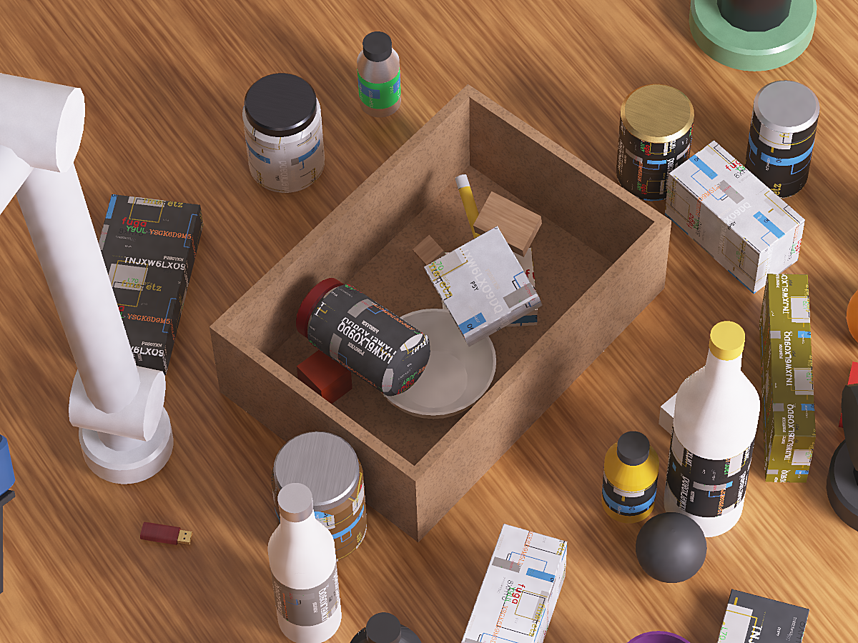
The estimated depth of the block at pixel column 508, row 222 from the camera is 261 cm.
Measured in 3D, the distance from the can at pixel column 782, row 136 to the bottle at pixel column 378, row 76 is 42 cm.
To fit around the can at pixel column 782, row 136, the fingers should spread 6 cm.
